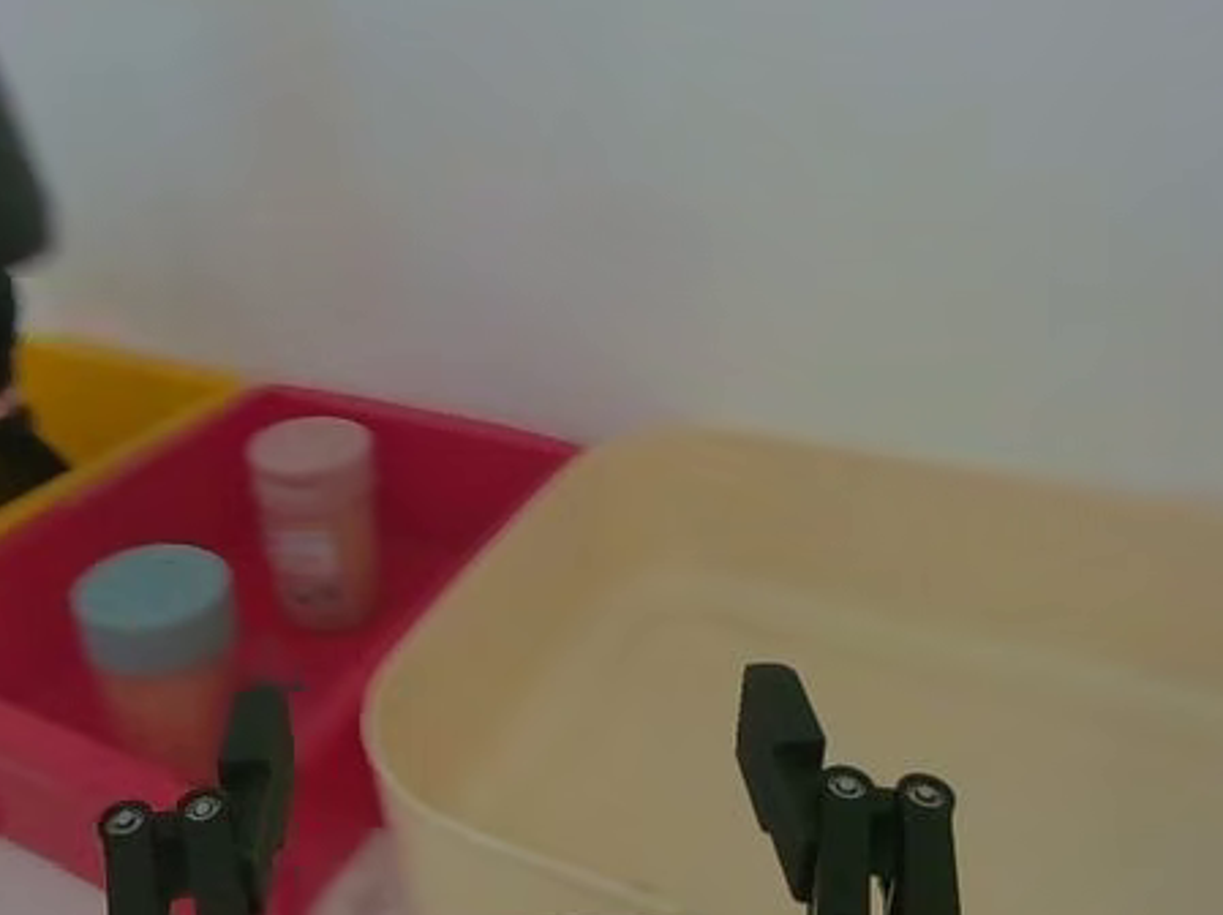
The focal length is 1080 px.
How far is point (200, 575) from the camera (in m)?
0.355
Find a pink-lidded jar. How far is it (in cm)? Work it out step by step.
Location: (314, 480)
Edge pixels: (309, 417), (318, 627)
Size in the image = sqrt((318 - 309)^2 + (627 - 417)^2) = 210 px
Actual size ≈ 9.0 cm
Depth = focal length * actual size / size in the image = 1080 * 9.0 / 210 = 46.3 cm
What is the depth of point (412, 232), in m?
0.493
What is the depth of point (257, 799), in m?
0.154
